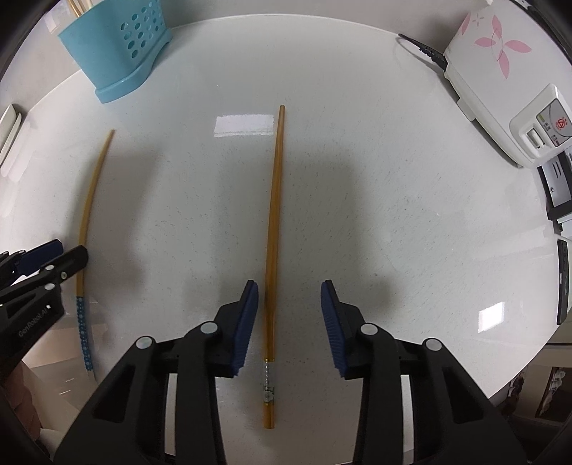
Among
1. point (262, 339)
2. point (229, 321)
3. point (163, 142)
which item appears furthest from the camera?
point (163, 142)

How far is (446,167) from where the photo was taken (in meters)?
0.166

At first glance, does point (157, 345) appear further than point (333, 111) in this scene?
No

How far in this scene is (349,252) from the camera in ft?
0.456

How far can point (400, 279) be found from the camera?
137 mm

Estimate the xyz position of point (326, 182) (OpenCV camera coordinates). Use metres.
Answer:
(0.024, -0.035, 0.150)

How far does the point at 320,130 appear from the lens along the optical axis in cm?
16.1

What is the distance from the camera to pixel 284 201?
0.473ft

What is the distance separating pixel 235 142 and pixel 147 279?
0.118 m

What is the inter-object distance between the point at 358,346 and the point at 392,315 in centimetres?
7.6

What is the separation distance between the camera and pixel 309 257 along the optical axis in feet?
0.448

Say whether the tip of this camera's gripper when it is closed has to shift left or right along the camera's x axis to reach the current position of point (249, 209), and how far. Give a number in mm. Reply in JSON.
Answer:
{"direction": "left", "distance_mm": 28}

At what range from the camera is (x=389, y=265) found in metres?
0.139

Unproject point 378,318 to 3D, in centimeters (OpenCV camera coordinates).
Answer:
(5.7, 5.6, 13.0)

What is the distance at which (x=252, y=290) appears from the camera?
10.8 cm

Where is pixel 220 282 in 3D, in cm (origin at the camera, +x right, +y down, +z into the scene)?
(-4.4, 3.0, 12.9)

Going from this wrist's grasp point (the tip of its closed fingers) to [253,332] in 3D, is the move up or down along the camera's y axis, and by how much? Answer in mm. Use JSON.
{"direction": "down", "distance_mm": 23}

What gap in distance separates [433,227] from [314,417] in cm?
16.6

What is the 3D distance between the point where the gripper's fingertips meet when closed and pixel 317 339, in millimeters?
33

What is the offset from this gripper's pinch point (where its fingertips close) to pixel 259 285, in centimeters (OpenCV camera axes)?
(-2.1, -0.5, 0.1)

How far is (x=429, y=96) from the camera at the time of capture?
0.628ft

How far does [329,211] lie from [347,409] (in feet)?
0.463

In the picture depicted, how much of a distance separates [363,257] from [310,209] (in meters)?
0.047

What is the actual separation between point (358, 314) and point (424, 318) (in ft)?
0.276

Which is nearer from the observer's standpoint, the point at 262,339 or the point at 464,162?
the point at 262,339

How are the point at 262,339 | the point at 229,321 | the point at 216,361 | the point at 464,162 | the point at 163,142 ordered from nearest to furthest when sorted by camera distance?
the point at 216,361 < the point at 229,321 < the point at 262,339 < the point at 163,142 < the point at 464,162

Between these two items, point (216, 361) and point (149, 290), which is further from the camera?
point (149, 290)
